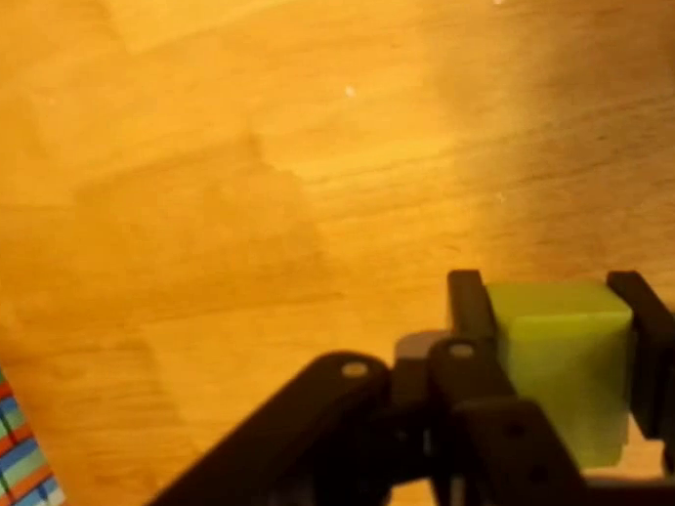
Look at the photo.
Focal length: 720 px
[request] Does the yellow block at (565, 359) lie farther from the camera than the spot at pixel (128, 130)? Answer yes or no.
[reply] No.
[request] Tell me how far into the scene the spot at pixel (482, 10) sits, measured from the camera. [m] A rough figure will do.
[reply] 0.33
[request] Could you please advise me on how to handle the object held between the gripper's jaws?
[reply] Please keep a steady, gentle grip on its opposite sides and lower it slowly before letting go.
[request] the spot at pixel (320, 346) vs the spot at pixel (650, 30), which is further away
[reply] spot at pixel (320, 346)
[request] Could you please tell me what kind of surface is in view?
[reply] A wooden surface.
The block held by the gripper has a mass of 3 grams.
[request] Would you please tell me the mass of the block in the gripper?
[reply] The block in the gripper has a mass of 3 grams.
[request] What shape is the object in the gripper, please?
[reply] A box shape with flat faces.
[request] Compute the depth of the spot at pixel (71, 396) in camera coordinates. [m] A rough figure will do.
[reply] 0.57
